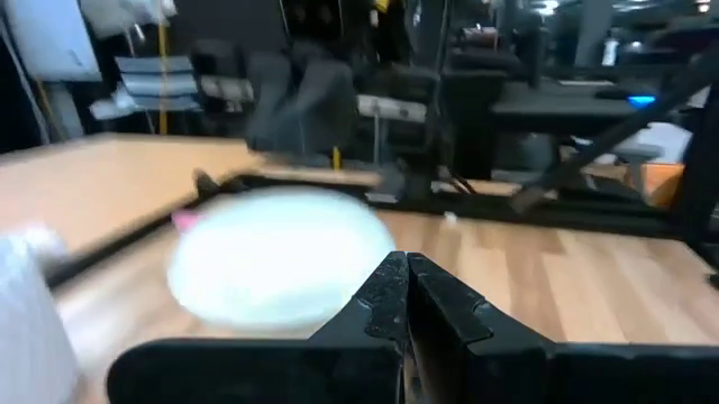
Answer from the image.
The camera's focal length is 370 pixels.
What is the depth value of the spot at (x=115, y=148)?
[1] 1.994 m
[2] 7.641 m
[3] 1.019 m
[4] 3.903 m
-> [3] 1.019 m
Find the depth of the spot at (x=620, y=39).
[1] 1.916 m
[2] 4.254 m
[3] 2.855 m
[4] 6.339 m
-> [3] 2.855 m
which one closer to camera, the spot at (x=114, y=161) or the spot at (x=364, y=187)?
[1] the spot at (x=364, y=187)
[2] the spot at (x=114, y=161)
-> [1] the spot at (x=364, y=187)
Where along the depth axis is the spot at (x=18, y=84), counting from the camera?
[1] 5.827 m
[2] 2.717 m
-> [2] 2.717 m
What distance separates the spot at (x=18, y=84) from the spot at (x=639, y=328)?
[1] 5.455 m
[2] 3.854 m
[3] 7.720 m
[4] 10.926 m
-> [2] 3.854 m
